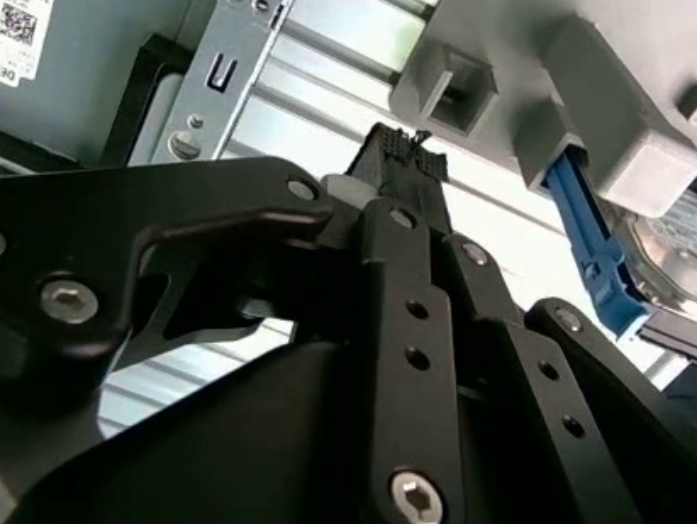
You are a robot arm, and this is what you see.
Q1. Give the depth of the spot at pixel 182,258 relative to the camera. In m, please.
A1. 0.10 metres

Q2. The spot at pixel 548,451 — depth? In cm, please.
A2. 8 centimetres

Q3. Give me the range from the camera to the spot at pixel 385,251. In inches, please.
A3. 4 inches

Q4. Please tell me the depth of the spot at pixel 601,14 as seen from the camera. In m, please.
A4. 0.32 metres

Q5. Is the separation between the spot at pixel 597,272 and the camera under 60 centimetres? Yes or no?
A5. Yes

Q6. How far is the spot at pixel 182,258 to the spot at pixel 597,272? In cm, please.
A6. 21 centimetres

